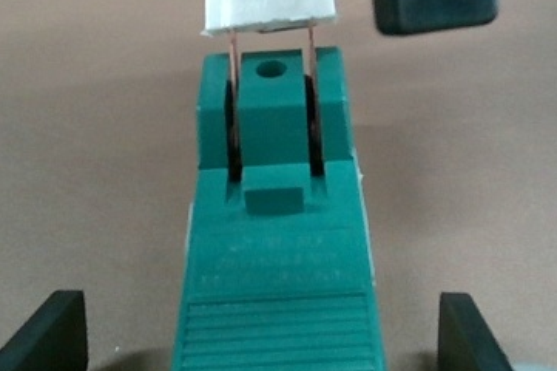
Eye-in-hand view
Prompt: What left/right and up/down correction puts the dark-green oblong block at (276, 311) dead ahead of the jaws?
Response: 0.6 cm right / 2.2 cm up

Prompt: distance camera the dark-green oblong block at (276, 311)
Response: 12.5 cm

